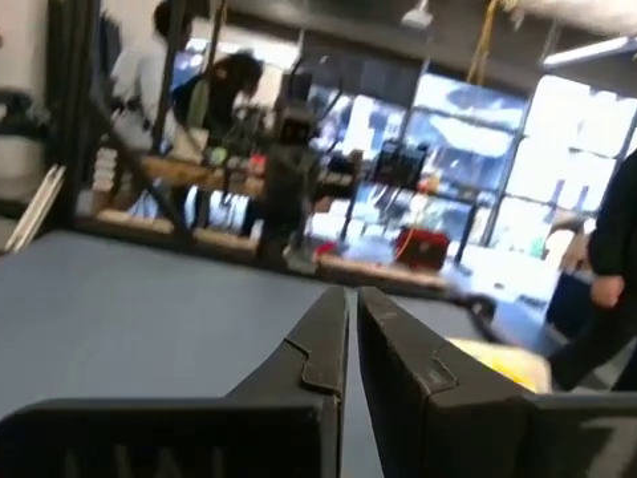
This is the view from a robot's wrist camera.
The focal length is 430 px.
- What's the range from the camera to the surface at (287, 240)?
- 77 centimetres
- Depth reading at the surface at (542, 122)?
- 403 centimetres
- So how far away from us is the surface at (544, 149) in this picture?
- 410 centimetres
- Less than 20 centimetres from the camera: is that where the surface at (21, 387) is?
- no
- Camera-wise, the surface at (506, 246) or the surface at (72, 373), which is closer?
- the surface at (72, 373)
